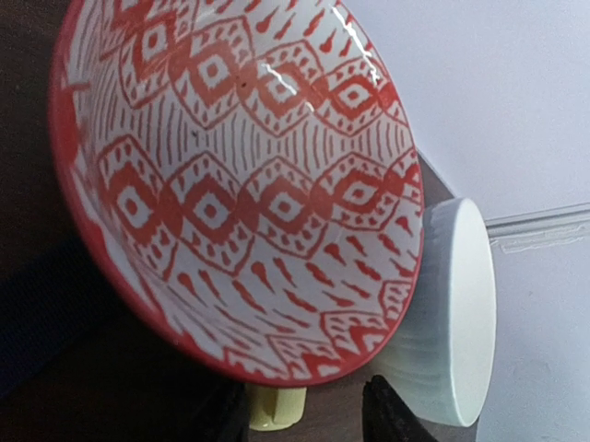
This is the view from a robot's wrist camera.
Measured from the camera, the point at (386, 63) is 218 mm away.
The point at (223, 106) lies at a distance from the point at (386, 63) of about 175 mm.
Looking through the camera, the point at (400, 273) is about 96 mm away.
